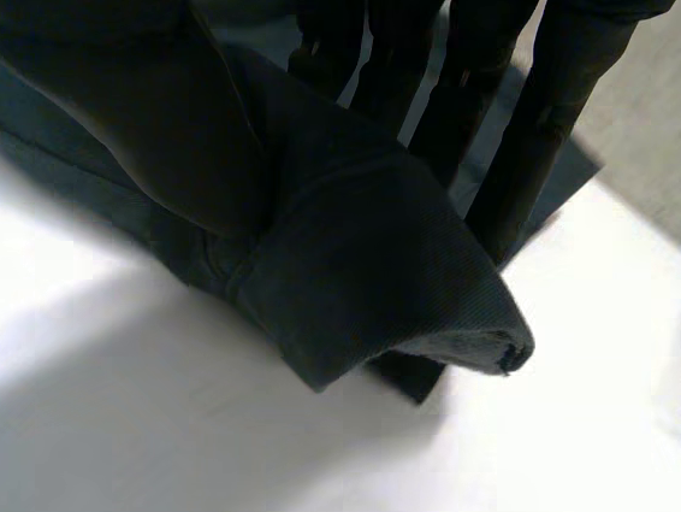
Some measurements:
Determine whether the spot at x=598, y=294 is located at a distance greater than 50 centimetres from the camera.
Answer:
No.
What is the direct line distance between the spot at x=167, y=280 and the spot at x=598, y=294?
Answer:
About 28.2 centimetres.
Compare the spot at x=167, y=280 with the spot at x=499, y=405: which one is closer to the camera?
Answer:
The spot at x=167, y=280.
